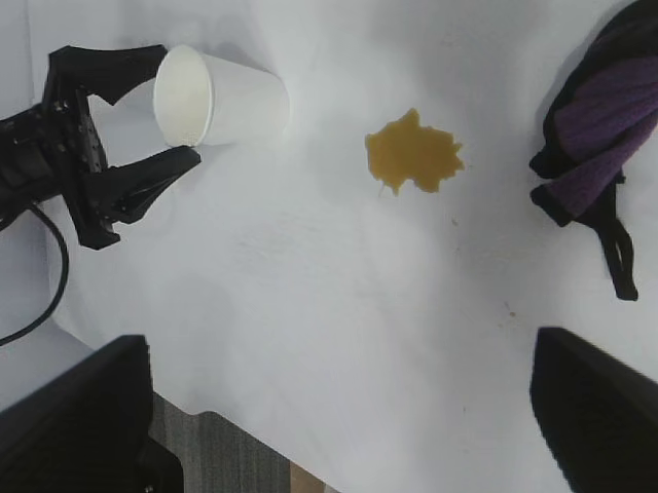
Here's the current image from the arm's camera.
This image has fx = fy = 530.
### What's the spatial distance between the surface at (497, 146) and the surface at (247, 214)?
About 226 millimeters.

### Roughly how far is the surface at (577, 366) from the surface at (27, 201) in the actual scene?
They're about 363 millimeters apart.

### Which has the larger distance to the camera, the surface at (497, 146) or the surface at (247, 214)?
The surface at (247, 214), it's more distant.

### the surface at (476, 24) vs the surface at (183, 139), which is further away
The surface at (183, 139) is the farther one.

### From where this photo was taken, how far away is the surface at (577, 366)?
102 millimeters.

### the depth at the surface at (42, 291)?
About 780 millimeters from the camera.

